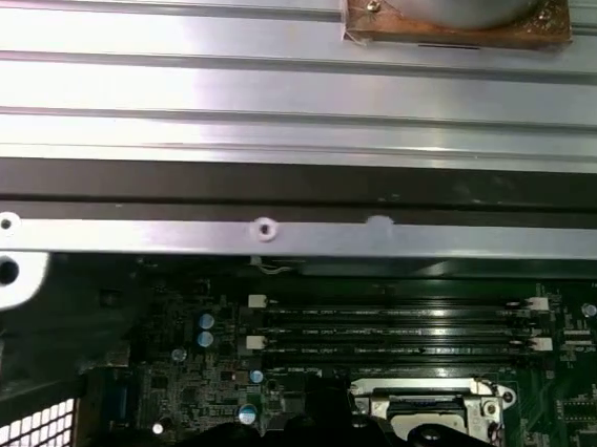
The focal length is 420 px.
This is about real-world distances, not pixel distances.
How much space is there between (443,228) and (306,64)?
0.219 m

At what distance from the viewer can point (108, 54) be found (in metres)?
0.269

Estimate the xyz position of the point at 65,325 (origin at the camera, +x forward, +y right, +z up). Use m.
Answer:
(0.120, -0.068, -0.030)

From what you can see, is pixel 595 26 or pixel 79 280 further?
pixel 595 26

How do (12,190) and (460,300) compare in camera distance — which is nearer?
(12,190)

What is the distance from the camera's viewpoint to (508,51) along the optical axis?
0.940ft

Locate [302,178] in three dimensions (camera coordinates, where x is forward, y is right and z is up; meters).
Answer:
(0.084, 0.001, 0.009)

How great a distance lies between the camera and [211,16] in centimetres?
28.2

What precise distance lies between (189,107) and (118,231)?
0.659 feet

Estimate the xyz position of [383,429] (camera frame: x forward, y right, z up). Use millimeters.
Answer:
(108, 22, -54)

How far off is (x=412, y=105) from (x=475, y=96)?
44mm

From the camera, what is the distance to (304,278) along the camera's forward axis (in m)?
0.226

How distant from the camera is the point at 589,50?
289 mm

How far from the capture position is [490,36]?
282mm

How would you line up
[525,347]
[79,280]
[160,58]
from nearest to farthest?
1. [79,280]
2. [525,347]
3. [160,58]

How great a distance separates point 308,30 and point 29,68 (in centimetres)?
18.1

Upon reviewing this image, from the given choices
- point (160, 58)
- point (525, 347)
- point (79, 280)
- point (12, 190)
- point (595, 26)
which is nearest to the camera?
point (12, 190)

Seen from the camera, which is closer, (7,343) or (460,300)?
(7,343)

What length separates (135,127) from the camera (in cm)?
26.0

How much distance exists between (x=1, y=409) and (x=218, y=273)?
113 millimetres

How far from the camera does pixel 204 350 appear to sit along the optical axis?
22.1 centimetres

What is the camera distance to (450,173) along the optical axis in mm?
86

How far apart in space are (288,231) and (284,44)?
0.228 meters
